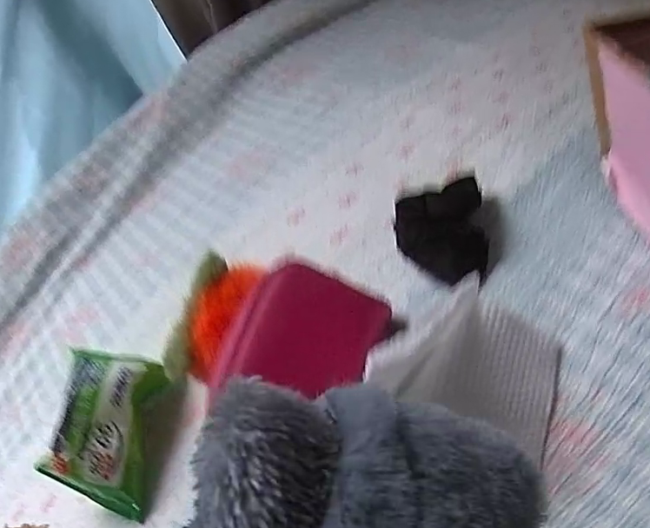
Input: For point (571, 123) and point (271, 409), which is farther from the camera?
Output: point (571, 123)
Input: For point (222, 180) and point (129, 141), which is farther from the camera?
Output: point (129, 141)
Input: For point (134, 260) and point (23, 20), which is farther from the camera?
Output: point (23, 20)
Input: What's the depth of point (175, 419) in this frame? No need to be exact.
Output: approx. 313 mm
